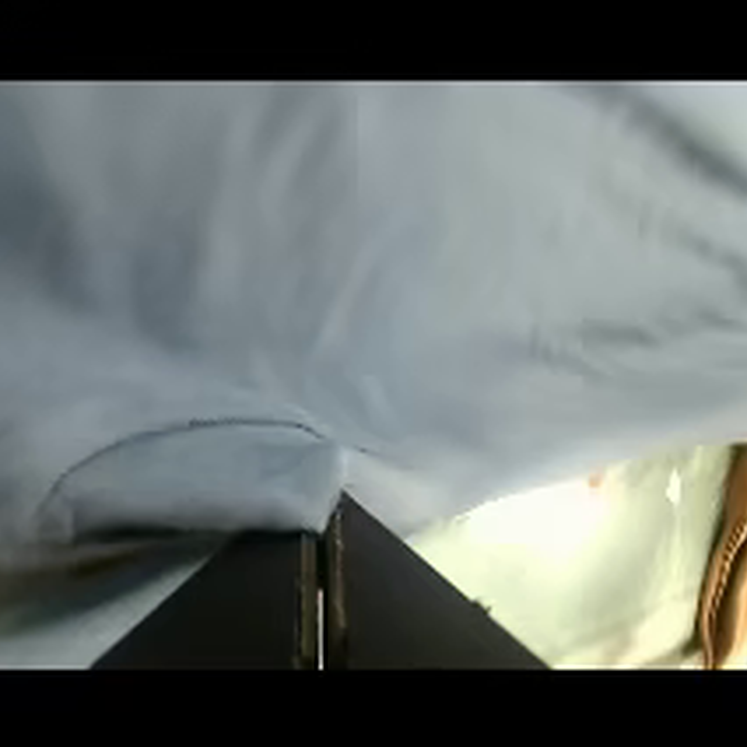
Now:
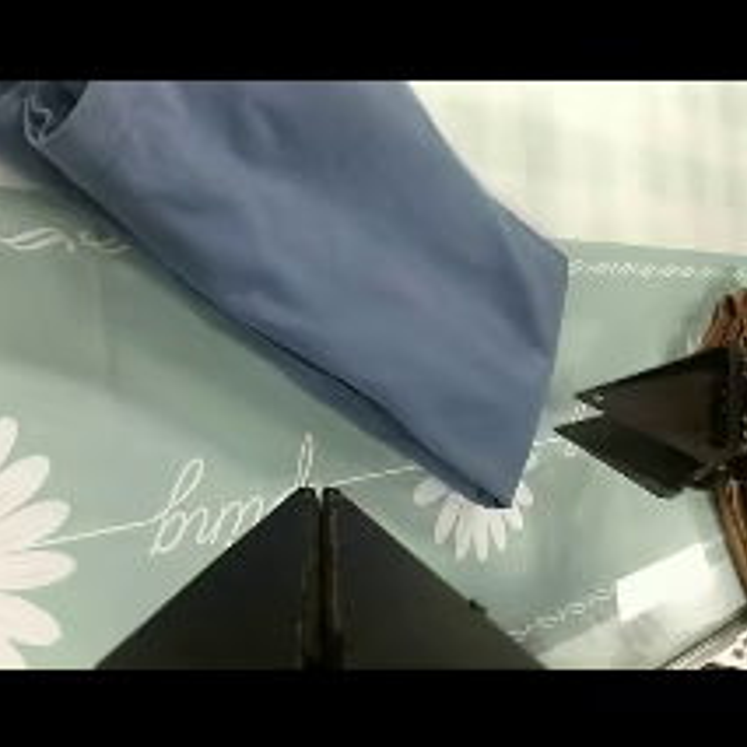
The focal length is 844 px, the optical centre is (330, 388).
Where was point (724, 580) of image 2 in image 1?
[690, 609]
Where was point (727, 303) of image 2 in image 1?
out of view
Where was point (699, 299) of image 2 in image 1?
out of view
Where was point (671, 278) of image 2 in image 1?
out of view
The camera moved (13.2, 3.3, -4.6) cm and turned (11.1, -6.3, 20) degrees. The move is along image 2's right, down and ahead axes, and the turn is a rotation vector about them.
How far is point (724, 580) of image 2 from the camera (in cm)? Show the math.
Same point in image 1: (690, 609)
Lens distortion: small
Corrected for the turn = (690, 609) rotated by (-11.1, 6.3, -20) degrees = (922, 636)
Parallax in x = 922 - 724 = 198 px
Pixels from centre = 922 - 330 = 592 px
Depth = (focal length · move right - pixels from centre · move ahead) / parallax = (844 · 13.2 - 592 · (-4.6)) / 198 = (11140.8 - (-2723.2)) / 198 = 13864 / 198 = 70.0 cm
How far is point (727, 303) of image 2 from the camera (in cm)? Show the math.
Same point in image 1: out of view, so can't triangulate
Depth by eye ≈ 72.9 cm
